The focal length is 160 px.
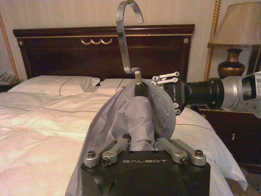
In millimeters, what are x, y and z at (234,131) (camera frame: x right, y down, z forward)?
(834, 259, 1290)

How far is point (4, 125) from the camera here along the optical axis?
96.9 centimetres

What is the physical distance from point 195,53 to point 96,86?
1110mm

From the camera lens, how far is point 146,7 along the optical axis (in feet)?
5.153

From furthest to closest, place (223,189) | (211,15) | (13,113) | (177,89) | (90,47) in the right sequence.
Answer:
1. (90,47)
2. (211,15)
3. (13,113)
4. (223,189)
5. (177,89)

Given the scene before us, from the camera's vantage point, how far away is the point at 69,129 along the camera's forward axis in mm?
875

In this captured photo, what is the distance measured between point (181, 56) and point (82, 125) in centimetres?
121.5

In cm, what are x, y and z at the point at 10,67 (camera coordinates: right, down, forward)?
(-159.0, -43.2, 209.3)

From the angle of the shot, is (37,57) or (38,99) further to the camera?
(37,57)

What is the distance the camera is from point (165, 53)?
1.635 m

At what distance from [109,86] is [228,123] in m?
1.040

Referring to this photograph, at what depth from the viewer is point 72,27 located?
5.777 ft

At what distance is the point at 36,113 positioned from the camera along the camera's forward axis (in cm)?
98.3

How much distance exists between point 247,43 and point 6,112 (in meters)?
1.744

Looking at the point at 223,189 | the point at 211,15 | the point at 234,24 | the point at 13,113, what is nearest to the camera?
the point at 223,189

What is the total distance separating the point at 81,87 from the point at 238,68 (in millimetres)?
1418

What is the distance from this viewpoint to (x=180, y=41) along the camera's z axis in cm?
156.8

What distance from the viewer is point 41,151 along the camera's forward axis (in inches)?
28.86

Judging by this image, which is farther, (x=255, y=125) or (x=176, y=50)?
(x=176, y=50)

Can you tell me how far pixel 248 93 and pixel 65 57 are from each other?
6.276 feet

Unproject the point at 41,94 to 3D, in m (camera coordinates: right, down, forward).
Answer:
(-0.801, -0.053, 1.429)

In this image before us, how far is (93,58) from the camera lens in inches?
70.96

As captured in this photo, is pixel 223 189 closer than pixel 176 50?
Yes
